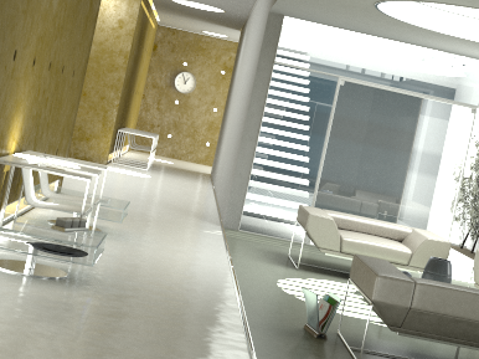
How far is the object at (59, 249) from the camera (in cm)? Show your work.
Opposite edges: (31, 245), (88, 254)
True size ≈ 39.6 cm
Size in the image = √((88 − 31)² + (254 − 245)²) = 58 px
Focal length ≈ 1100 px
Depth = focal length × true size / size in the image = 1100 × 39.6 / 58 = 751.0 cm
